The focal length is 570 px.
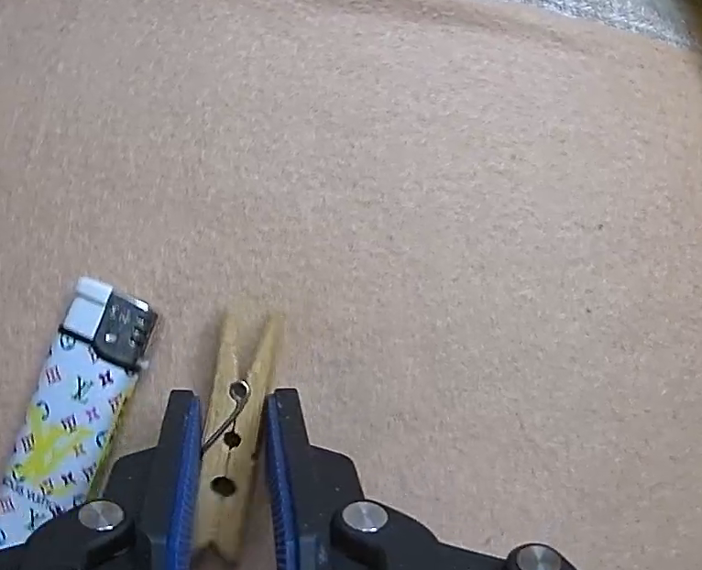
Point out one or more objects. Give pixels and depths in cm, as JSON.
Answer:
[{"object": "patterned lighter", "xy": [74, 422], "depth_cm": 11.6}, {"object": "wooden clothespin", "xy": [239, 432], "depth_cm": 12.2}]

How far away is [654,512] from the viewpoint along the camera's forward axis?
0.131 metres

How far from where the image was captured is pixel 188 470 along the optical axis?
92 mm

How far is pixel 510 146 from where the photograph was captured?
148 mm

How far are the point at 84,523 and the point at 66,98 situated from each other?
0.124 meters

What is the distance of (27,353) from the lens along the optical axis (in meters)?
0.127

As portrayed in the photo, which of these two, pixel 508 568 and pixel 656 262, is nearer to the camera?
pixel 508 568

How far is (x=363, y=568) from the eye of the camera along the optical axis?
0.074m

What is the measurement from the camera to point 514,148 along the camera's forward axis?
148mm

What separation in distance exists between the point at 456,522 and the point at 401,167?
0.294 feet

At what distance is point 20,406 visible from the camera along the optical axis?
0.409 ft

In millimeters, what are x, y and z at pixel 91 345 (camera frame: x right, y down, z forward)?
(-59, 15, 120)

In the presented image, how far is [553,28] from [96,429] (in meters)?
0.172

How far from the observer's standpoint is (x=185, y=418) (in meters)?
0.104

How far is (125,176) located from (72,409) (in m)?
0.063

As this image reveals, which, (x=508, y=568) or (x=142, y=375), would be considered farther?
(x=142, y=375)

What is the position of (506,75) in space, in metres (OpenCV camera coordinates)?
(0.047, -0.059, 0.153)

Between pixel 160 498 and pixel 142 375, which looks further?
pixel 142 375
